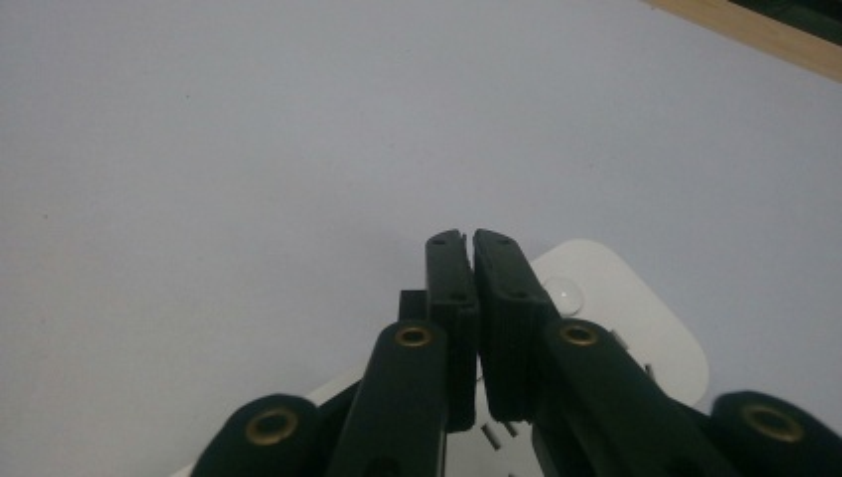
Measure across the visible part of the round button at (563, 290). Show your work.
Real size ~ 1.3 cm
Endpoints: (556, 277), (576, 311)
Size in the image = sqrt((576 - 556)**2 + (311 - 277)**2) = 39 px
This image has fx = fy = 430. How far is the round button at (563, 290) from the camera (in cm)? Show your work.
Depth = focal length * real size / size in the image = 430 * 1.3 / 39 = 14.3 cm
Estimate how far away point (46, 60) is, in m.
0.223
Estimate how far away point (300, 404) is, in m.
0.060
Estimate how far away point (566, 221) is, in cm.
20.3
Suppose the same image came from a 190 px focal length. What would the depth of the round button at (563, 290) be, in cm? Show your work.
Depth = focal length * real size / size in the image = 190 * 1.3 / 39 = 6.3 cm
